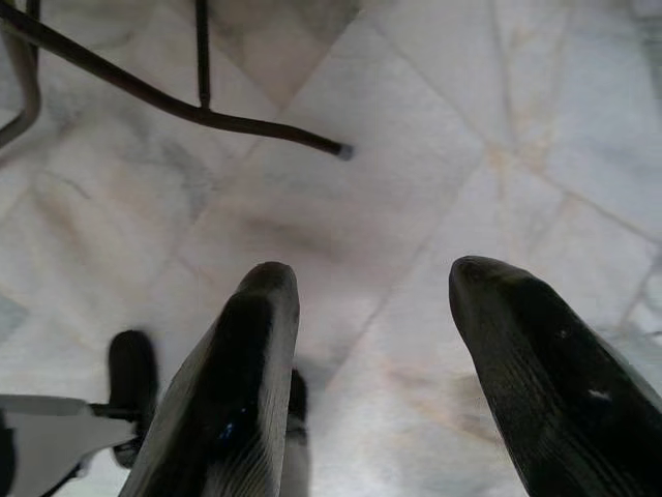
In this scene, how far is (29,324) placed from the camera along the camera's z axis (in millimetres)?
653

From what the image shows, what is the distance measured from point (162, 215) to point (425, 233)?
0.424 metres

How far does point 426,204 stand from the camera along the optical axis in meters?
0.669

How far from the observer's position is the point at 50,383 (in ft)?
2.095

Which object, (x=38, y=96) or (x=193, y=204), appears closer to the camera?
(x=38, y=96)

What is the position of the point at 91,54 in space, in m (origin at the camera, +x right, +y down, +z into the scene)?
(-0.243, -0.195, 0.419)

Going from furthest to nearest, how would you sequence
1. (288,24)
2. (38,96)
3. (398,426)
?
(288,24) → (398,426) → (38,96)

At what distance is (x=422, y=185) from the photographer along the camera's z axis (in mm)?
674

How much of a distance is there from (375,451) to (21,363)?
561 millimetres

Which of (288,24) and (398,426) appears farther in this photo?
(288,24)

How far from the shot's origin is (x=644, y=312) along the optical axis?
64.8 cm

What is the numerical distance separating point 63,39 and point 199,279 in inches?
14.36

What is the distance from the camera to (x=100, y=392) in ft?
2.084

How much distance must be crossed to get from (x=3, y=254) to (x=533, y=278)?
2.692ft

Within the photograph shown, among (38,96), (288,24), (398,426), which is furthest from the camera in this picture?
(288,24)

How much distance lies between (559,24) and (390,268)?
56.4 centimetres

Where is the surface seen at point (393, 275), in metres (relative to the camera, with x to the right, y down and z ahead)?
(0.097, 0.045, 0.653)

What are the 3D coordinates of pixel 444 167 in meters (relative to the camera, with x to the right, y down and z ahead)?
(0.183, -0.130, 0.678)

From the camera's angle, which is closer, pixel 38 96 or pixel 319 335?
pixel 38 96

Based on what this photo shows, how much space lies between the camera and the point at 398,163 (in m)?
0.680

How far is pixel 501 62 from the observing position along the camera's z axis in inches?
28.28

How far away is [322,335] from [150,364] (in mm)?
264

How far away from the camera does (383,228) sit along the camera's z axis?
664mm
